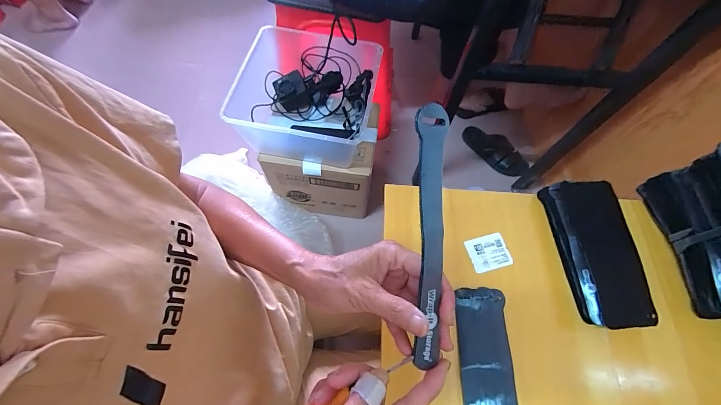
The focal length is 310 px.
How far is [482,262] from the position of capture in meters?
0.442

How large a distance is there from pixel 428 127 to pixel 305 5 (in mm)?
736

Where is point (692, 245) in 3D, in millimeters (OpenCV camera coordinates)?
(456, 59, 420)

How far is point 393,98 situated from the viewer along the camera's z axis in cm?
129.3

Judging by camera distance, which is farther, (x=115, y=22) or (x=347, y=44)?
(x=115, y=22)

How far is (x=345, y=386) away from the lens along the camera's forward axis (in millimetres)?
238

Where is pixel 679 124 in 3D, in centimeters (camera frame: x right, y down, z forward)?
(66.1, -16.2, 63.4)

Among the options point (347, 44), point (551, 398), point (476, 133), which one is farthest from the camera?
point (476, 133)

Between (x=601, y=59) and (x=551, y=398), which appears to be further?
(x=601, y=59)

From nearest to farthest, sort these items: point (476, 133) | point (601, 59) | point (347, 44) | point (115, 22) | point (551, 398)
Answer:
1. point (551, 398)
2. point (601, 59)
3. point (347, 44)
4. point (476, 133)
5. point (115, 22)

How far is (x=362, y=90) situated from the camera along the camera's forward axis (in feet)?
2.680

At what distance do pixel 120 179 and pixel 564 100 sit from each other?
43.78 inches

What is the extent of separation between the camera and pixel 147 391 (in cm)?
19.7

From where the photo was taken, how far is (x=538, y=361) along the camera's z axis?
41.3 cm

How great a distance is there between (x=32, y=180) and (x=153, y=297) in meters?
0.096

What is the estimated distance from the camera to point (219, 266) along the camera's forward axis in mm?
273

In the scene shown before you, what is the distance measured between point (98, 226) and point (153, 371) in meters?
0.101

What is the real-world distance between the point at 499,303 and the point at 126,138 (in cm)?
45.9

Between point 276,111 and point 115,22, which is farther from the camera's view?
point 115,22

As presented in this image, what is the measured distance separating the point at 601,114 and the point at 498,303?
0.575 meters

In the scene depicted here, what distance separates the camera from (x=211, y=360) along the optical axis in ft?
0.832

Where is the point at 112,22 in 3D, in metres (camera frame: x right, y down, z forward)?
(-1.293, -0.935, 1.591)

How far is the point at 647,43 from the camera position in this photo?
56.1cm
